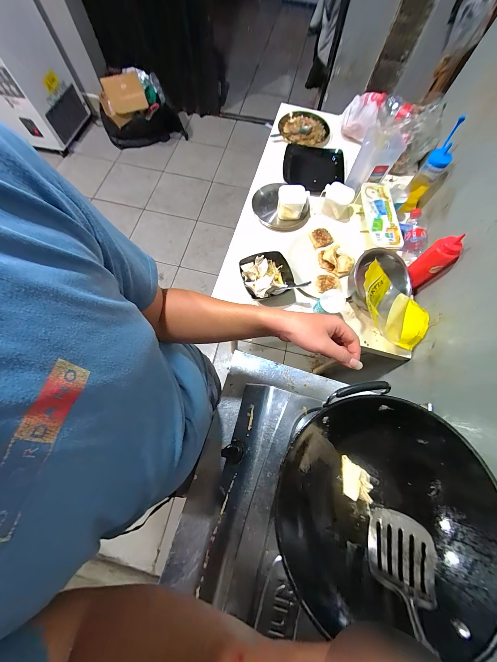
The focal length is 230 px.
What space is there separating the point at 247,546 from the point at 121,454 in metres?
0.312

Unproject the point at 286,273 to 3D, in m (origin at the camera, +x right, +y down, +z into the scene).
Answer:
(0.116, -0.178, 0.709)

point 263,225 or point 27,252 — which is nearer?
point 27,252

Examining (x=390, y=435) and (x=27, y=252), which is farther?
(x=390, y=435)

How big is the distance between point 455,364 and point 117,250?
69.0 centimetres

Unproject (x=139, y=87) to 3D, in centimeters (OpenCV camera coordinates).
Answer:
(-74.8, -167.1, 159.0)

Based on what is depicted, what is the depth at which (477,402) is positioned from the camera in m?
0.467

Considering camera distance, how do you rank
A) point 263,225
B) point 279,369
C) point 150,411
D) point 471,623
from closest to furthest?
point 150,411, point 471,623, point 279,369, point 263,225

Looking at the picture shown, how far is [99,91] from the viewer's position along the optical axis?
5.517 feet

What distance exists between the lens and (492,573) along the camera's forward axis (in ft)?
0.993

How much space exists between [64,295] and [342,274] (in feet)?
2.308

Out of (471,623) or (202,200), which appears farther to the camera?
(202,200)

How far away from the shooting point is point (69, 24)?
1452 mm

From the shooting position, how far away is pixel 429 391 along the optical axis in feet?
1.848

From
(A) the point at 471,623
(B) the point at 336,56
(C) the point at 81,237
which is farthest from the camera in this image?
(B) the point at 336,56

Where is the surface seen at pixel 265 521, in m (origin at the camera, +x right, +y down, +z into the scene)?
(0.029, 0.322, 0.390)

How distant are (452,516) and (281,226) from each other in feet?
2.603

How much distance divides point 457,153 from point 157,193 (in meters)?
1.790

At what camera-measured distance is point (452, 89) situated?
777 mm

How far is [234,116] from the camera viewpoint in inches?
82.49

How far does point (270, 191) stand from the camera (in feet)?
2.667

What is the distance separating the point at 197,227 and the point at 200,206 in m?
0.262

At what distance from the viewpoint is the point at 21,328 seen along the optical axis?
0.149m
